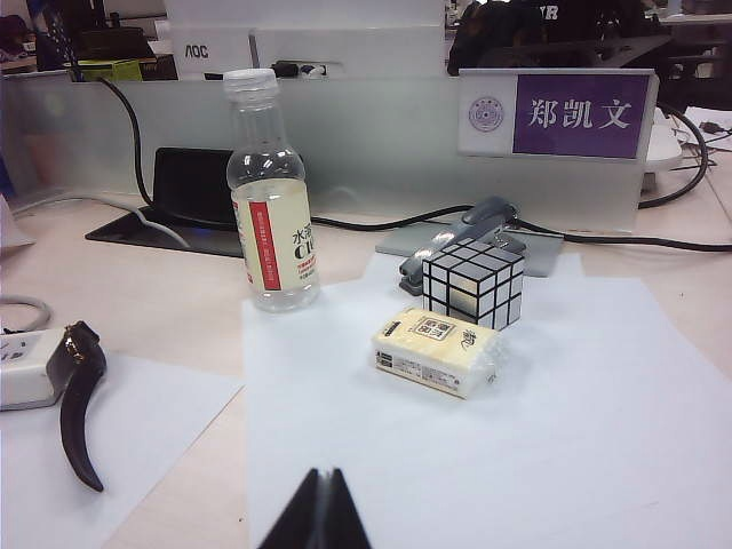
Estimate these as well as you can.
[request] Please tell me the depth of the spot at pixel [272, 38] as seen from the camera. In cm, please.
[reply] about 78.0 cm
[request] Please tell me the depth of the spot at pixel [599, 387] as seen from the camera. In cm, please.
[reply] about 35.8 cm
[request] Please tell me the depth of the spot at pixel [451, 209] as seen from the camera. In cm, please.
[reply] about 61.8 cm
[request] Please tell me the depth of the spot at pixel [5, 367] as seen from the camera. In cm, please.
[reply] about 36.3 cm
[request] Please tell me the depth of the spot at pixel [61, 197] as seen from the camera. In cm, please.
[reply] about 79.7 cm
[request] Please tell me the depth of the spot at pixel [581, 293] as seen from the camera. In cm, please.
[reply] about 46.6 cm
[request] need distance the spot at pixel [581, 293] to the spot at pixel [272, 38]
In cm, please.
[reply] about 58.9 cm
